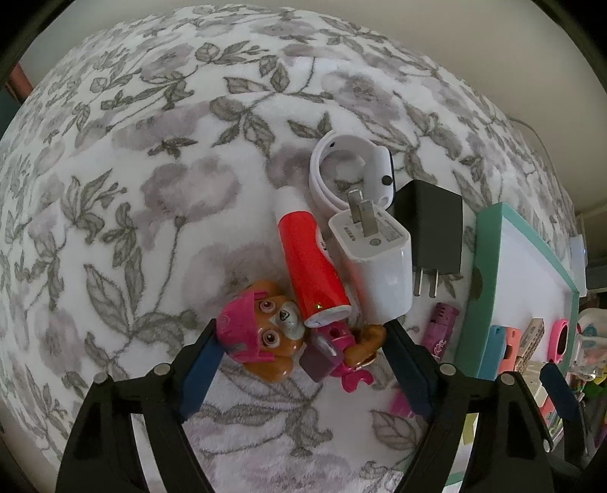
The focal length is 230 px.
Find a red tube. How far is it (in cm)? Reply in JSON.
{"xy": [323, 302], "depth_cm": 8.8}
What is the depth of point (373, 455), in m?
0.12
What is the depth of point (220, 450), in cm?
10.6
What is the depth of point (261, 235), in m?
0.13
